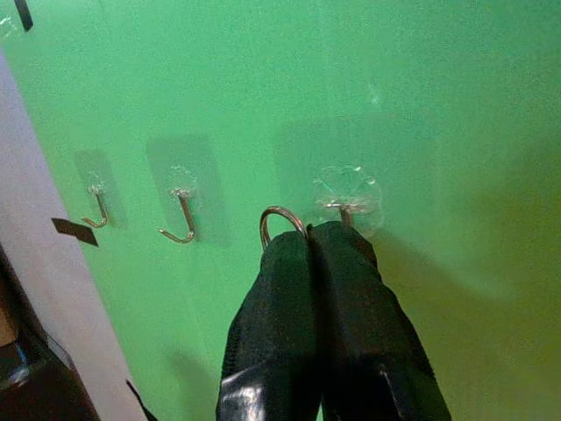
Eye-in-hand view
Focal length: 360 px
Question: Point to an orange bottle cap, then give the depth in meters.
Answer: Not found.

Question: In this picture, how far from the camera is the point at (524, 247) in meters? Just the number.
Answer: 0.083

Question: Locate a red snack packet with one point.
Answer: Not in view.

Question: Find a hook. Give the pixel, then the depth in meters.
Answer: (344, 211), 0.113 m

